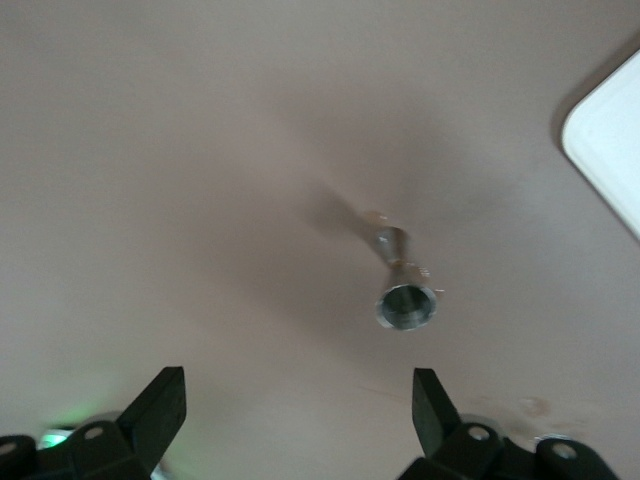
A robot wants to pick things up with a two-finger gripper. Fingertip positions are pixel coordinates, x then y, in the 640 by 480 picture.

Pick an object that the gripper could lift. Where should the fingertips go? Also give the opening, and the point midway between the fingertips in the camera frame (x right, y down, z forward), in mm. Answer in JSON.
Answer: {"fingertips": [[377, 317], [435, 270]], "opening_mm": 72, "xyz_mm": [76, 46, 355]}

